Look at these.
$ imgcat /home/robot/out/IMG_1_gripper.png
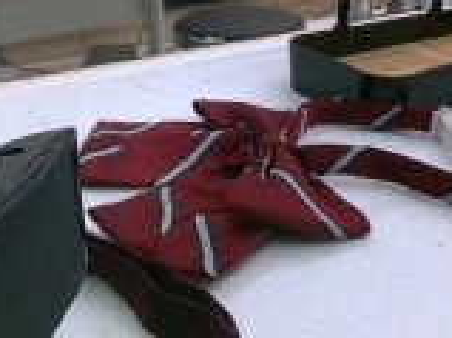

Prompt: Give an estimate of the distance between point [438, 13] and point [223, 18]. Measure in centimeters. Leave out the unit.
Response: 106.3

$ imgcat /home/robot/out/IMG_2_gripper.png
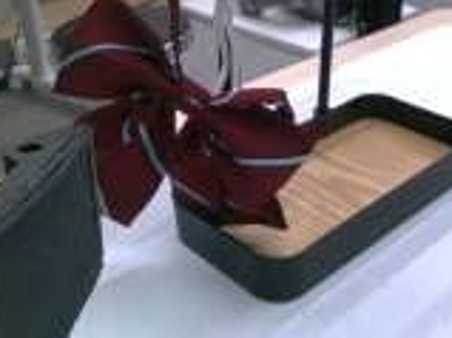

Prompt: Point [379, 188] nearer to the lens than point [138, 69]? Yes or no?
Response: no

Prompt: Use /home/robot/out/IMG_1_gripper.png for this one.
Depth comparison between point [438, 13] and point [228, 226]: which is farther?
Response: point [438, 13]

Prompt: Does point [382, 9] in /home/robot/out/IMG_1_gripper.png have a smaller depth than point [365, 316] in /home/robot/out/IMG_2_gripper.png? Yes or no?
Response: no

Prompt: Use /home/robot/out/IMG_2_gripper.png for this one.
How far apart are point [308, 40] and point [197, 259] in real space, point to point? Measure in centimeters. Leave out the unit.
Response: 209.1

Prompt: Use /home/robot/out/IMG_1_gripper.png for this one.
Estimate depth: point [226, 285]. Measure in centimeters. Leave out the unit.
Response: 21.6

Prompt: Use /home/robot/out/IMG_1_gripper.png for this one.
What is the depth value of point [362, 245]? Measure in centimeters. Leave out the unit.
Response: 23.5

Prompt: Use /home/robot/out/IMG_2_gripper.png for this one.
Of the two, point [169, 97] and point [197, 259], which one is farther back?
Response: point [197, 259]

